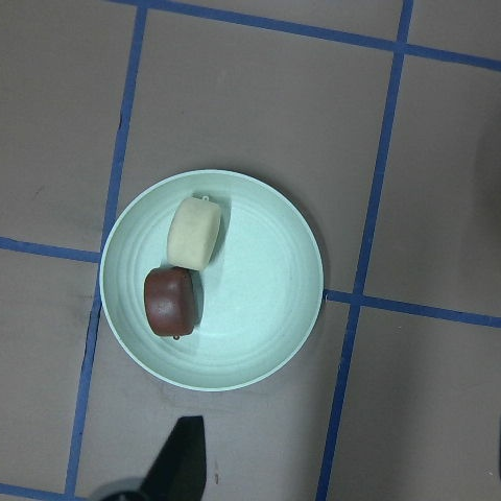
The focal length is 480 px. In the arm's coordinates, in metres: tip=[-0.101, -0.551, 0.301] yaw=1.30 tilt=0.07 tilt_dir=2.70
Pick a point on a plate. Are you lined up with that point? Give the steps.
Plate: pixel (259, 289)
Spot straight below the gripper: (322, 303)
Error right in the picture: about -0.059 m
Error up in the picture: about 0.012 m
Picture right, in the arm's axes = (cos(yaw), sin(yaw)) = (cos(1.30), sin(1.30)) = (0.267, 0.964)
Picture up, in the arm's axes = (-sin(yaw), cos(yaw)) = (-0.964, 0.267)
Move = error right * picture right + error up * picture up = -0.059 * (0.267, 0.964) + 0.012 * (-0.964, 0.267) = (-0.027, -0.054) m
Goal = tip + move = (-0.101, -0.551) + (-0.027, -0.054) = (-0.128, -0.605) m
Length of the move = sqrt((-0.027)^2 + (-0.054)^2) = 0.060 m
Lined up (within 0.02 m)? 0.060 >= 0.02, so no
